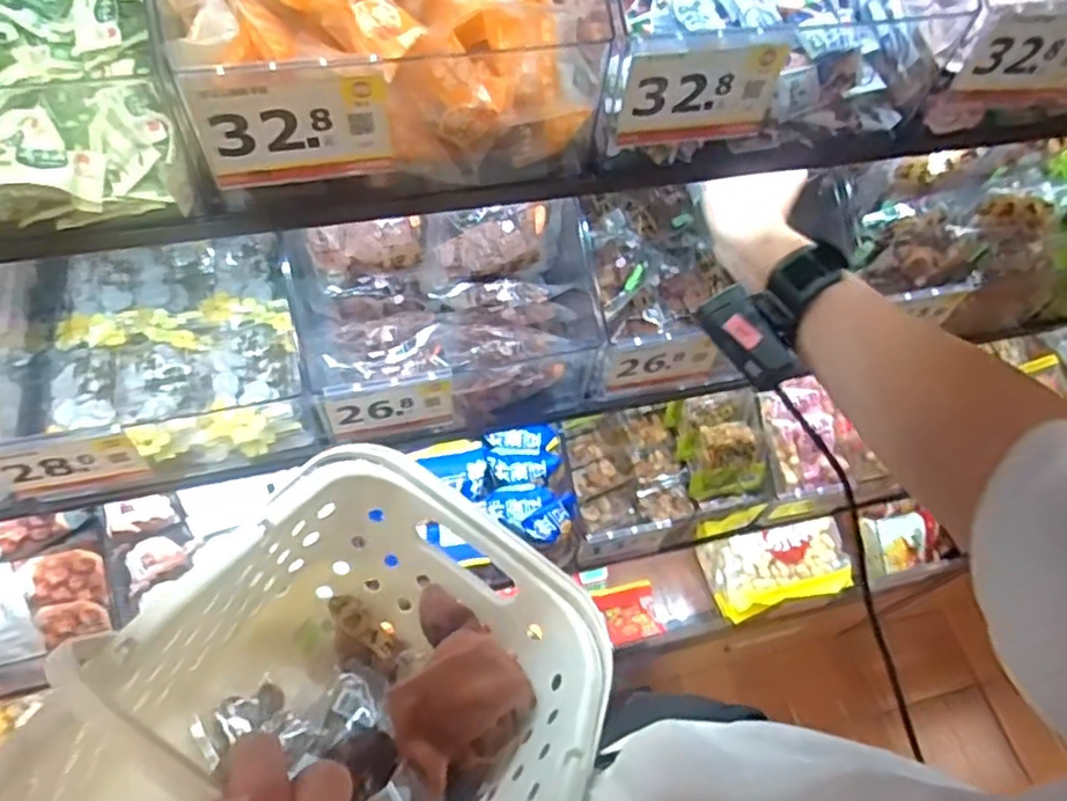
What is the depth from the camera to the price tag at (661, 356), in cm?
57.5
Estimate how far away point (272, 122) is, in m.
0.360
